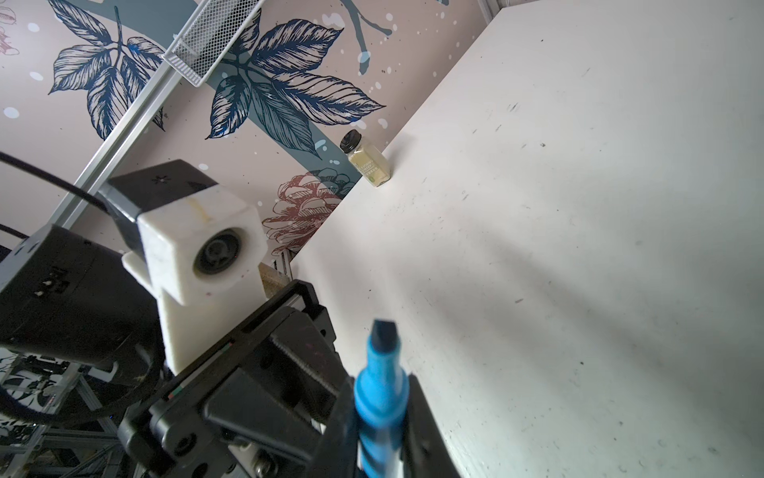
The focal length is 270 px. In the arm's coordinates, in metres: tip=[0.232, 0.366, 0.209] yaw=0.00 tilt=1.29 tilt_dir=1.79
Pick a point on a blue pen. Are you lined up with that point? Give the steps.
Blue pen: at (383, 379)
Going straight down, the gripper lands at: (531, 446)
Gap right in the picture ≈ 0.022 m, after correcting for the viewing angle (in raw pixels, the point is left of the landing spot)
Gap up in the picture ≈ -0.007 m, after correcting for the viewing angle (in raw pixels, the point is above the landing spot)
Picture right, in the arm's axes = (cos(yaw), sin(yaw)) = (cos(0.00), sin(0.00)) = (1.000, 0.000)
Picture up, in the arm's axes = (-sin(yaw), cos(yaw)) = (0.000, 1.000)
Move = gap right · picture right + gap up · picture up = 0.022 · (1.000, 0.000) + (-0.007) · (0.000, 1.000) = (0.022, -0.007) m
Target = tip + move = (0.232, 0.366) + (0.022, -0.007) = (0.254, 0.359) m
Length of the move = √(0.022² + (-0.007)²) = 0.023 m
Lined up (within 0.02 m)? 0.023 ≥ 0.02, so no
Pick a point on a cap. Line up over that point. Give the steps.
Cap: at (351, 140)
Going straight down, the gripper lands at: (531, 446)
Gap right in the picture ≈ -0.126 m
Gap up in the picture ≈ 0.420 m
Picture right, in the arm's axes = (cos(yaw), sin(yaw)) = (cos(0.00), sin(0.00)) = (1.000, 0.000)
Picture up, in the arm's axes = (-sin(yaw), cos(yaw)) = (0.000, 1.000)
Move = gap right · picture right + gap up · picture up = -0.126 · (1.000, 0.000) + 0.420 · (0.000, 1.000) = (-0.126, 0.420) m
Target = tip + move = (0.232, 0.366) + (-0.126, 0.420) = (0.106, 0.786) m
Length of the move = √((-0.126)² + 0.420²) = 0.438 m
Lined up to begin with (within 0.02 m)? 0.438 ≥ 0.02, so no
